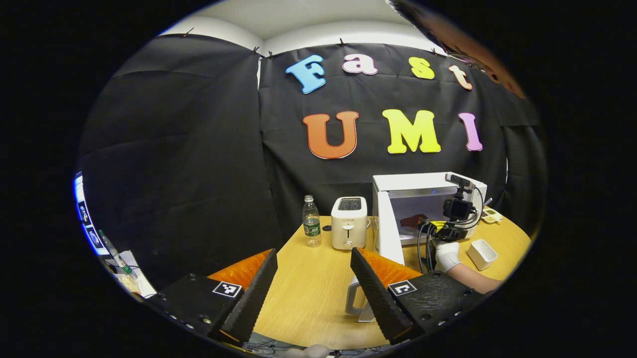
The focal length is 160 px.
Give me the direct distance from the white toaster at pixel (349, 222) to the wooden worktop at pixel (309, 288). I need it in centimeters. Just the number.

25.3

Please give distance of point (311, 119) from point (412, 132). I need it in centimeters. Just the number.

58.3

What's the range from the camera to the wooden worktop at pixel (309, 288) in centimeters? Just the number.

32.4

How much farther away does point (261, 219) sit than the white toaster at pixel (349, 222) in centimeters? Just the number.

34.6

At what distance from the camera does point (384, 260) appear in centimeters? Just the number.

10.8

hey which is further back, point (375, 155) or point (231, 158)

point (375, 155)

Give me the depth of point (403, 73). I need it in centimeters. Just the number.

67.4

